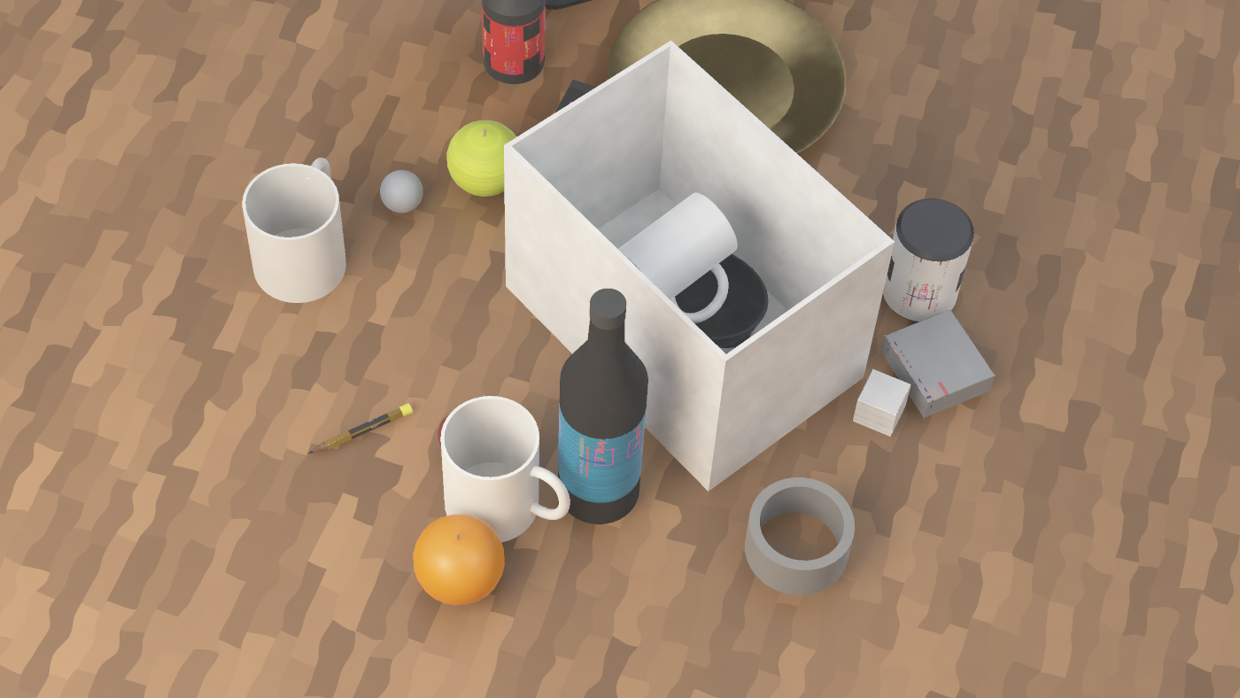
Q1. how far is it the mug at (685, 250) to the ball at (401, 191)
Use a full sentence.
A1. Between the mug at (685, 250) and the ball at (401, 191), the distance is 0.33m.

Q2. how far is it the box at (937, 363) to the bottle at (602, 417)
Use a full sentence.
A2. Between the box at (937, 363) and the bottle at (602, 417), the distance is 0.39m.

Q3. how far is it pixel (561, 447) to pixel (1001, 521)
Use a full sentence.
A3. Between pixel (561, 447) and pixel (1001, 521), the distance is 0.42m.

Q4. how far is it pixel (452, 516) to pixel (380, 190)
Use a full sentence.
A4. Between pixel (452, 516) and pixel (380, 190), the distance is 0.40m.

